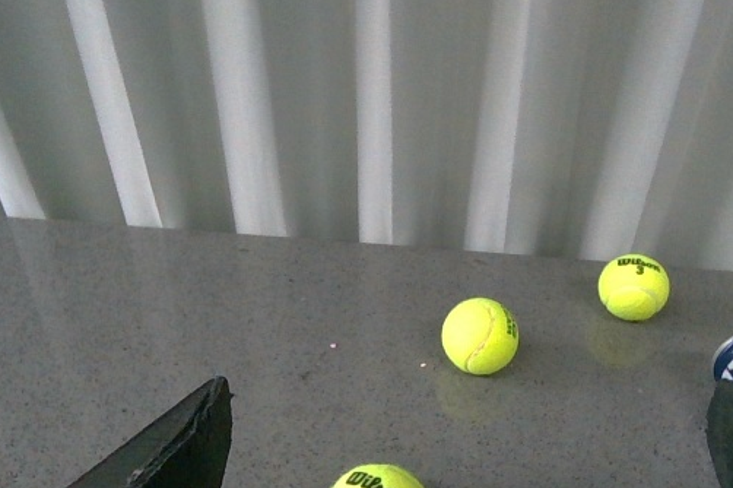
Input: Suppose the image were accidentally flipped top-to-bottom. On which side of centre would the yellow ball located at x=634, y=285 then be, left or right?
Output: right
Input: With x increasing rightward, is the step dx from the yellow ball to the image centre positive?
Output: no
